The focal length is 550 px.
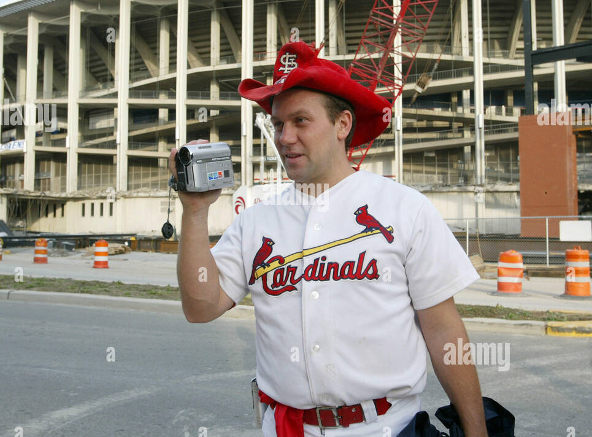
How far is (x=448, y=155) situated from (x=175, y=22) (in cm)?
2687

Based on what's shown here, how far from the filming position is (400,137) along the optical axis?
131ft

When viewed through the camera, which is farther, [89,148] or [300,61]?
[89,148]

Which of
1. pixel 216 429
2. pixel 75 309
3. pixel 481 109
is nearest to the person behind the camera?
pixel 216 429

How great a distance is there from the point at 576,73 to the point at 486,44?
862cm

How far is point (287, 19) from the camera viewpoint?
157 ft

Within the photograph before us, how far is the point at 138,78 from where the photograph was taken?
49.6 metres

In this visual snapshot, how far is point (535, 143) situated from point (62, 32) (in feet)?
148

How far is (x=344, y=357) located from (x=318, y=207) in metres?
0.47

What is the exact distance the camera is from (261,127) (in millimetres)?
22932

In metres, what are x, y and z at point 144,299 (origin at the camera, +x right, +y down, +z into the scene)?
(-2.76, 1.47, 10.01)

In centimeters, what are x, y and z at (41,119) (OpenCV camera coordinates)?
(-2272, -878, 4915)

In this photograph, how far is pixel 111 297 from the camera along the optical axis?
10.2 metres

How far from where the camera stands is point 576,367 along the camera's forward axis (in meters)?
5.77

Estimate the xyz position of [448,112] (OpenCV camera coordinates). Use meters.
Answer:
(11.69, -8.14, 42.16)

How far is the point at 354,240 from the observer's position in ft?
5.48

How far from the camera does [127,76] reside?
44588mm

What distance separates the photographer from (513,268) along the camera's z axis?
11.5 meters

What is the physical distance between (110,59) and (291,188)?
54.6 metres

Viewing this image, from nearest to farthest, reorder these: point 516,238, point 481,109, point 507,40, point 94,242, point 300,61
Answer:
point 300,61
point 516,238
point 94,242
point 481,109
point 507,40

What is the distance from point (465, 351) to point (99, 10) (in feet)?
169

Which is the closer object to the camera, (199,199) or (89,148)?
(199,199)

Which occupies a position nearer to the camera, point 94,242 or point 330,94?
point 330,94
